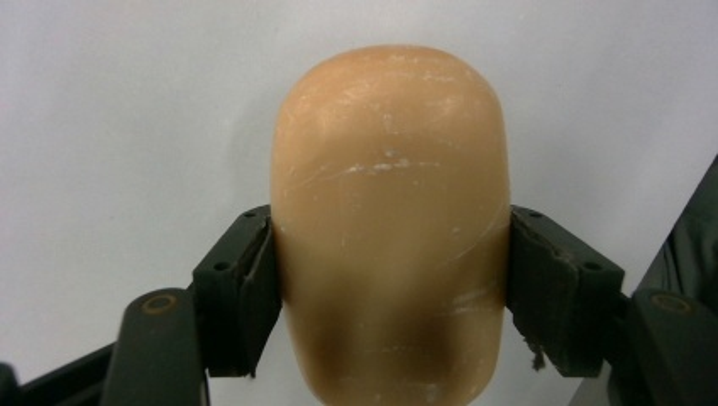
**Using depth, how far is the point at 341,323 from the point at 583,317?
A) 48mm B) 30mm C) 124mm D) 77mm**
A

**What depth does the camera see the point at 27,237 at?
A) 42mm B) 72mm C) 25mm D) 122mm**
D

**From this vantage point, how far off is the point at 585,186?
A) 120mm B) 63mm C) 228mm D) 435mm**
A

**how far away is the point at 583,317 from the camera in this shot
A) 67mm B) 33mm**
A

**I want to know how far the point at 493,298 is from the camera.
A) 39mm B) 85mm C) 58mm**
B

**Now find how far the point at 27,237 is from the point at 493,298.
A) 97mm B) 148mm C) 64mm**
B

